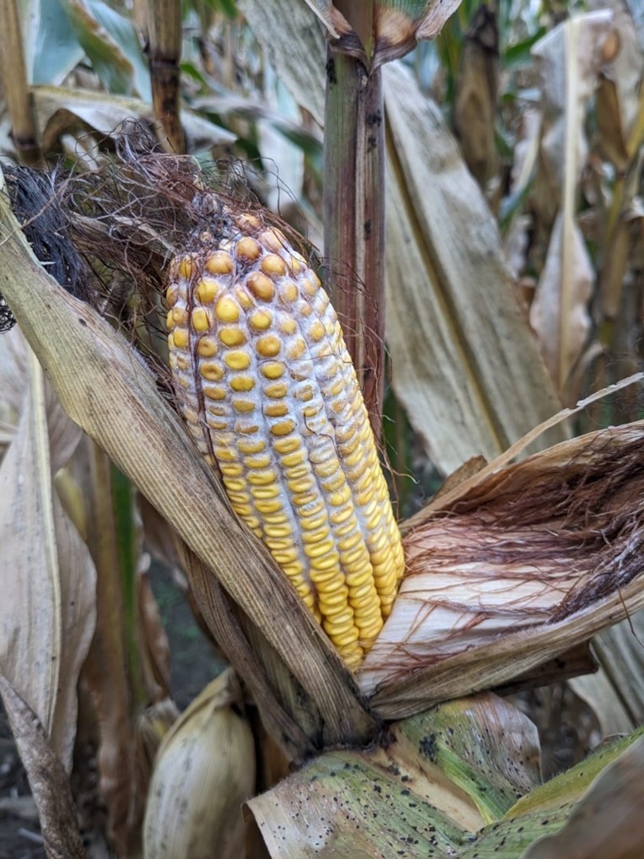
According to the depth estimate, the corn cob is 366mm from the camera.
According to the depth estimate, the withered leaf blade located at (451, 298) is 518mm from the camera.
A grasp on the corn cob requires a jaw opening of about 62mm.
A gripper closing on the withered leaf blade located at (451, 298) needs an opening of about 68mm.
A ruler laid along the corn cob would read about 167mm.
